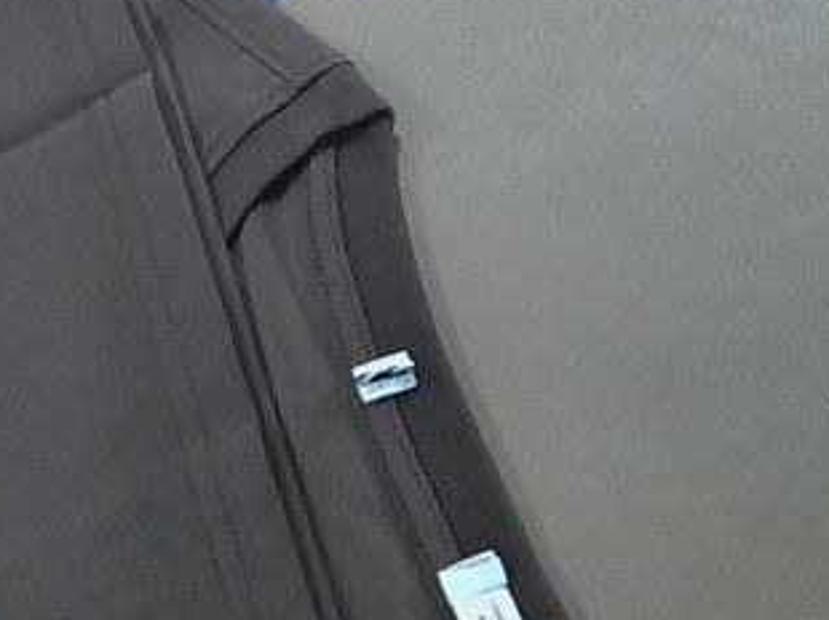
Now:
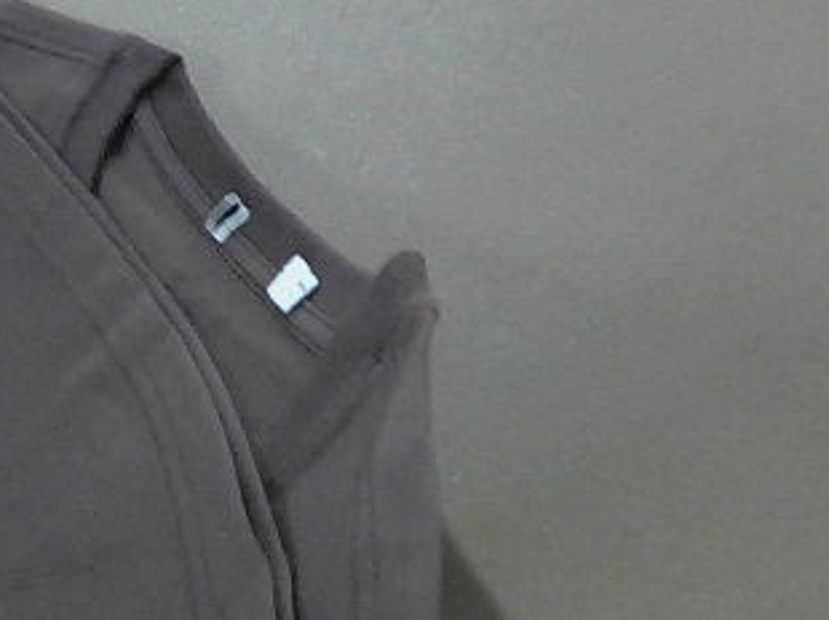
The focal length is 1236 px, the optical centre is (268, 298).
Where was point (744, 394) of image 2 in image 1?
out of view
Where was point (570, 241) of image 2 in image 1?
out of view
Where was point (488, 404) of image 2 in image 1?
out of view
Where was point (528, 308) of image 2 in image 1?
out of view
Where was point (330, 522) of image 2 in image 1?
out of view
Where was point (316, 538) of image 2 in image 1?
out of view
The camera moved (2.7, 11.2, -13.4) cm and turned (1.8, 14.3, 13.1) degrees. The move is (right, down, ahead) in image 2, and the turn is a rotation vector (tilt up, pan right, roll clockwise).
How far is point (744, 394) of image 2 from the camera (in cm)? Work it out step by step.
In image 1: out of view, so can't triangulate
Depth: about 34.1 cm
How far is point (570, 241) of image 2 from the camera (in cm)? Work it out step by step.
In image 1: out of view, so can't triangulate
Depth: about 36.3 cm
